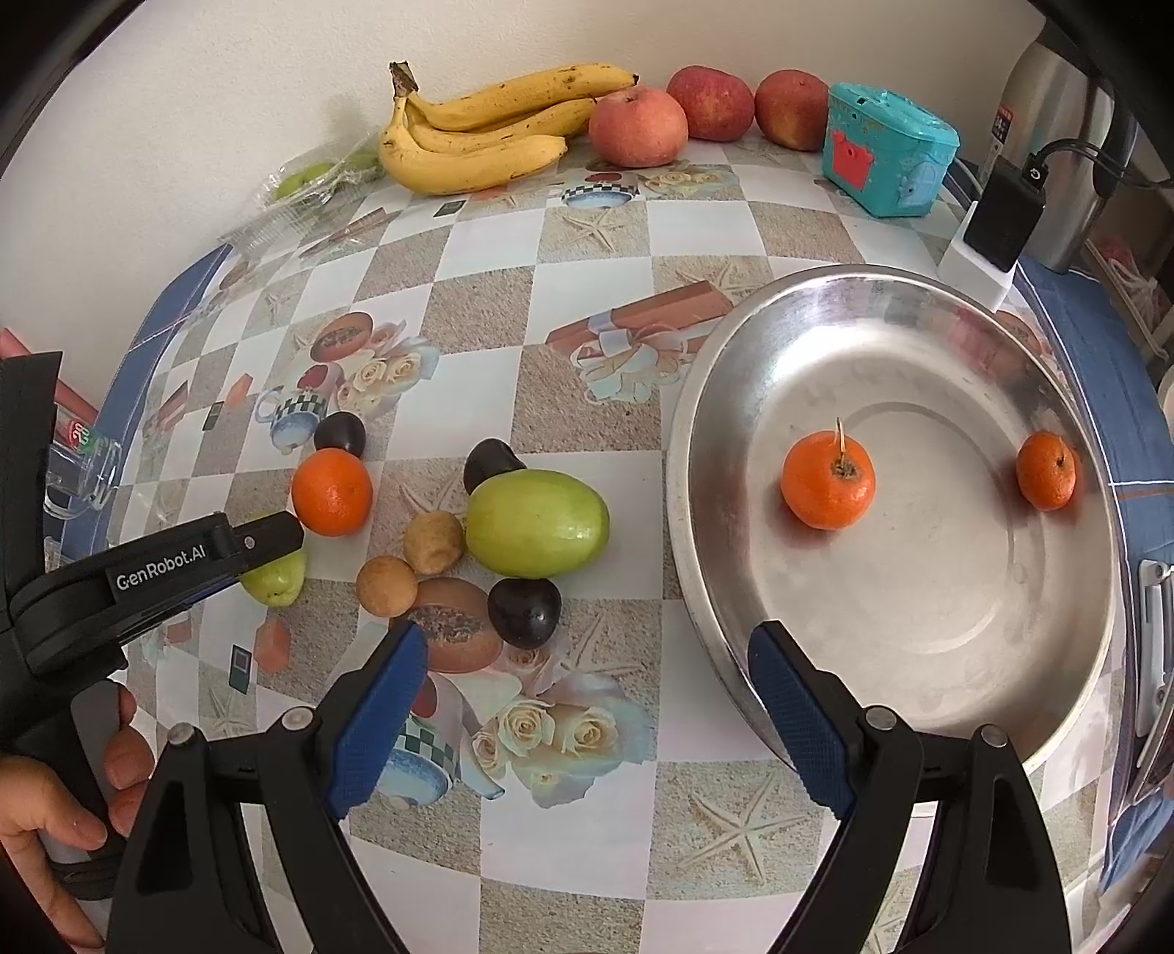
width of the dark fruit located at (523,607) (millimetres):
26
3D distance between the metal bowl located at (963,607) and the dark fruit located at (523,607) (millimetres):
183
